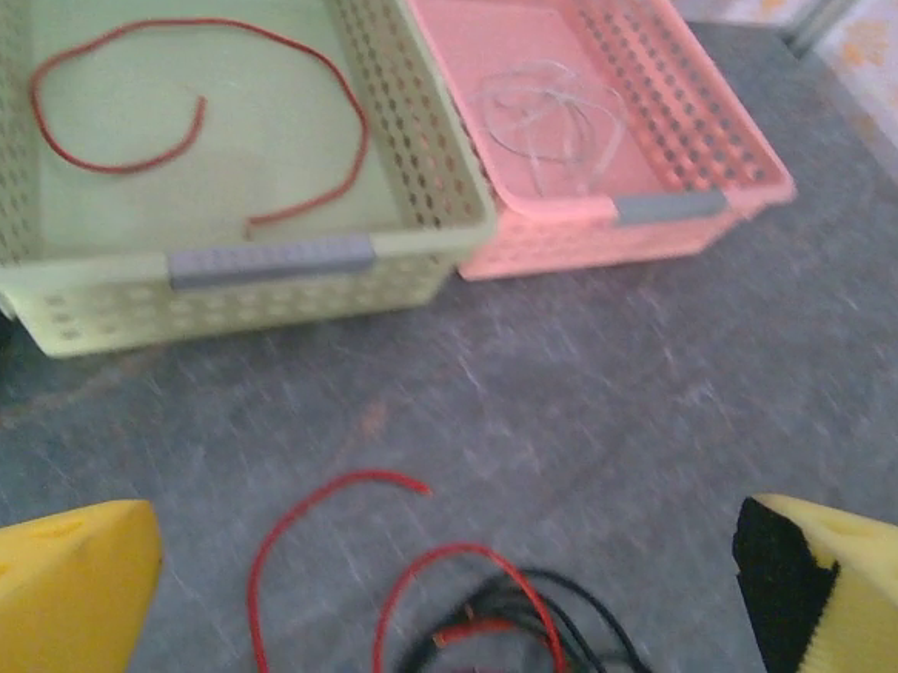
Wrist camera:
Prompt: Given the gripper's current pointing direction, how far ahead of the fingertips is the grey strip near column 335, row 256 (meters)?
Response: approximately 0.159 meters

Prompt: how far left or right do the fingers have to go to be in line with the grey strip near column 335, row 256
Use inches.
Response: 1.7 inches left

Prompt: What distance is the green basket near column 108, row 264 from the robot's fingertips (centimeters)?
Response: approximately 17.4 centimeters

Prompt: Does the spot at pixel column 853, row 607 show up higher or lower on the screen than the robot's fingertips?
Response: lower

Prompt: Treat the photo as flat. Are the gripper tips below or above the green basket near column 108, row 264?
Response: below

